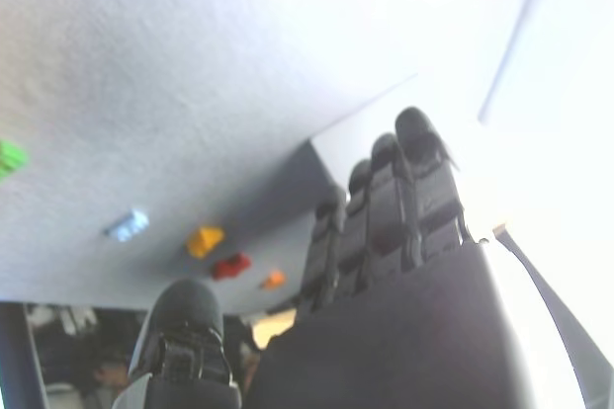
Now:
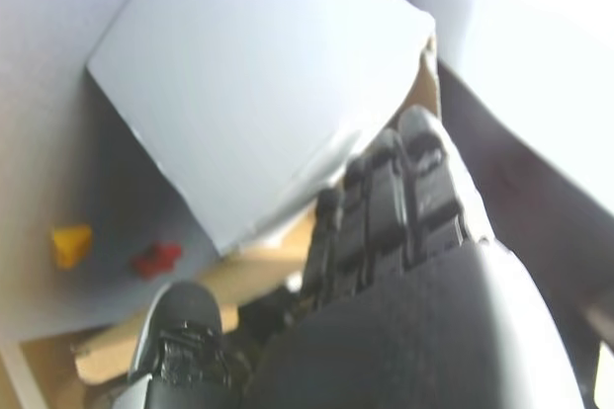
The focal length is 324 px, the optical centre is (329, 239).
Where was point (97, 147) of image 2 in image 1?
[271, 182]
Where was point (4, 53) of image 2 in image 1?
[281, 122]
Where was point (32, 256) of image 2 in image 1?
[175, 242]
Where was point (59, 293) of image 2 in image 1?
[158, 275]
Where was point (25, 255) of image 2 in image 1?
[172, 240]
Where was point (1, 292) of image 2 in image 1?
[133, 264]
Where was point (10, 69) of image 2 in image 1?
[276, 131]
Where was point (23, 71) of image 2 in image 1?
[280, 133]
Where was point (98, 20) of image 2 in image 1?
[330, 117]
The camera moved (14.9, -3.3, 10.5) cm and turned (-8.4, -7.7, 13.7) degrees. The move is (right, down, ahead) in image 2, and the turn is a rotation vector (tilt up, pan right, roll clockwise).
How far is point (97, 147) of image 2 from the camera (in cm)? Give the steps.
In image 1: (271, 182)
Lens distortion: small
Corrected for the turn = (271, 182) rotated by (8.4, 7.7, -13.7) degrees = (296, 144)
Parallax in x = 296 − 97 = 199 px
Pixels from centre = 296 − 329 = -33 px
Depth = (focal length × move right − pixels from centre × move ahead) / parallax = (324 × 14.9 − (-33) × 10.5) / 199 = (4827.6 − (-346.5)) / 199 = 5174.1 / 199 = 26.0 cm
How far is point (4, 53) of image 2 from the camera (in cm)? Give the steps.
In image 1: (281, 122)
Lens distortion: too large to triangulate
Depth ≈ 17.6 cm
